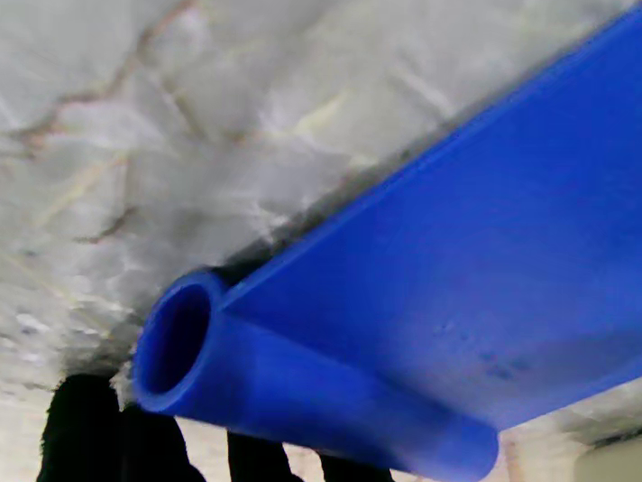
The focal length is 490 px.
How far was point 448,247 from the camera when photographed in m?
0.067

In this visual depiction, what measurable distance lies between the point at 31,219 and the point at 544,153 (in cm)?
7.9

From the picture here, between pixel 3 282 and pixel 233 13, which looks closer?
pixel 233 13

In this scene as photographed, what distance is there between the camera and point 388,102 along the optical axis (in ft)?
0.211

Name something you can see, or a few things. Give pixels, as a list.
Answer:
- tube handle (309, 405)

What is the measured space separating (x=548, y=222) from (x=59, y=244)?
0.264 feet

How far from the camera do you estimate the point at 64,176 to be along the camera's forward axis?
0.075 meters

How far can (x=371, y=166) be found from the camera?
0.228ft

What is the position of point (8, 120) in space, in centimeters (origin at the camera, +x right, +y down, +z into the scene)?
(-4.1, -1.6, 6.6)

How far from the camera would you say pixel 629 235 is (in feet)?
0.225

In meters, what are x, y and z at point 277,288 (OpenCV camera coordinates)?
(-0.006, 0.007, 0.071)

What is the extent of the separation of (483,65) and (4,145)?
65 mm

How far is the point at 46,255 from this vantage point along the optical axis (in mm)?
91

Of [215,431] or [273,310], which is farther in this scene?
[215,431]

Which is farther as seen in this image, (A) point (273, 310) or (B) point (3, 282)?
(B) point (3, 282)

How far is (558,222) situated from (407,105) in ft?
0.084

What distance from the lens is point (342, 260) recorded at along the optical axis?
2.71 inches

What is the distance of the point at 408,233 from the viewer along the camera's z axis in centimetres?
6.6
